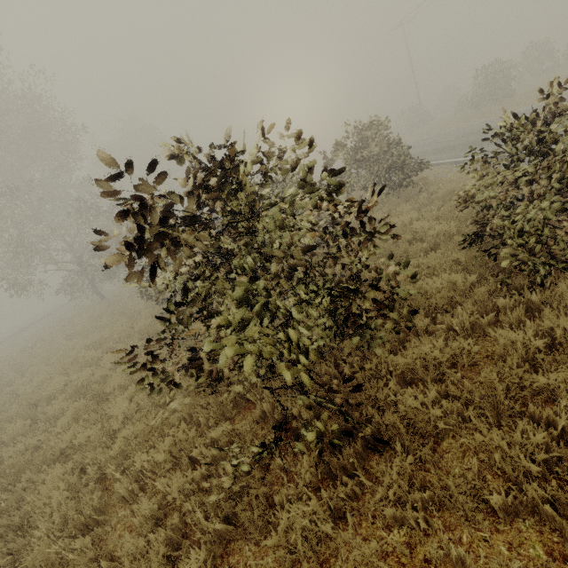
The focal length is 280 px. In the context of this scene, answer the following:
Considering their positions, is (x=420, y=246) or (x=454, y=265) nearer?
(x=454, y=265)

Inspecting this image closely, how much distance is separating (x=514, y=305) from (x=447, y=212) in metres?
3.76

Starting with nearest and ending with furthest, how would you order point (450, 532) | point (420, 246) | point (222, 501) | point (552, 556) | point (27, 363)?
point (552, 556)
point (450, 532)
point (222, 501)
point (420, 246)
point (27, 363)

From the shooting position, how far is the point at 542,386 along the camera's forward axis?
2.94m

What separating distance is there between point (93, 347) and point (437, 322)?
1261 cm

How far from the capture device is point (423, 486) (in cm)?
283

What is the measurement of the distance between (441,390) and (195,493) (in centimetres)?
339

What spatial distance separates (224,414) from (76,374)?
26.5 ft

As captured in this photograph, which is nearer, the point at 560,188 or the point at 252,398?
the point at 560,188

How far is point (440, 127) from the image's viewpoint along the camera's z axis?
29.2 metres

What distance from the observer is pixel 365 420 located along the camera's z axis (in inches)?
144

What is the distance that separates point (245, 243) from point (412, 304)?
11.6 feet

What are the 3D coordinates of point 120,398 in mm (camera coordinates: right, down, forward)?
(-3615, 2518, 6270)

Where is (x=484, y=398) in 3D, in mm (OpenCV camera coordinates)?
(2023, 1153, 2871)

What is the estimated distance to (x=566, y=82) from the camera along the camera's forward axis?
3660 millimetres

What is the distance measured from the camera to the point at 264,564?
284cm

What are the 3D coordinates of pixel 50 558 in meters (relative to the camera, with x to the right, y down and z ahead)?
(-2.87, 3.37, 3.49)

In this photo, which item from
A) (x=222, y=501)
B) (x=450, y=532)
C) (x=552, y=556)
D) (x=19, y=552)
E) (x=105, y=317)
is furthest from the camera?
(x=105, y=317)

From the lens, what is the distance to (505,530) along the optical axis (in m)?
2.32

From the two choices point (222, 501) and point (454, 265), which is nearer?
point (222, 501)

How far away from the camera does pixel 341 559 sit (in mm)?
2625

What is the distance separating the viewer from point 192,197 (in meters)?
2.41
